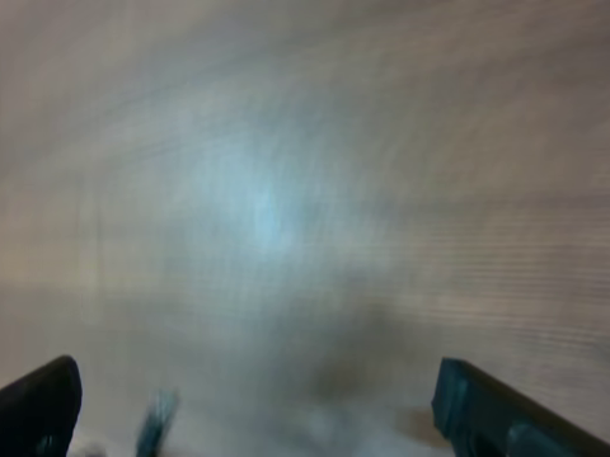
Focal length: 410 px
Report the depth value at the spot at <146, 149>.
Approximately 31.8 cm.
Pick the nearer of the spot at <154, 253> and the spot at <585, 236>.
The spot at <585, 236> is nearer the lens.
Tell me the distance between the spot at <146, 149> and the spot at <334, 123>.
approx 16.6 cm
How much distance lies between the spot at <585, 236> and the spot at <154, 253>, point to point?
That's roughly 26.4 cm.
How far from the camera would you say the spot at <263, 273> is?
About 25.4 cm.
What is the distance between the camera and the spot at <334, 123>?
Close to 23.3 cm.
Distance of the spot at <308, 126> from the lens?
The depth is 24.2 cm.
